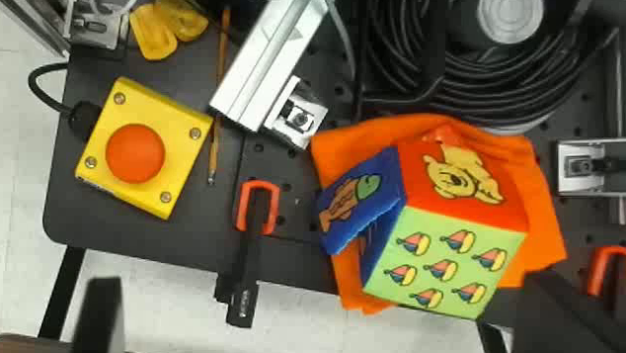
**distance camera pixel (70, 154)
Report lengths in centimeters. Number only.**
54.5

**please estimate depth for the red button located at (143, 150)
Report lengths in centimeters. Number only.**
46.8

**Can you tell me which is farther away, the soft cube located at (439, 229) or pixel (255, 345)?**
pixel (255, 345)

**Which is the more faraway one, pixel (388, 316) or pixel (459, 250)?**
pixel (388, 316)

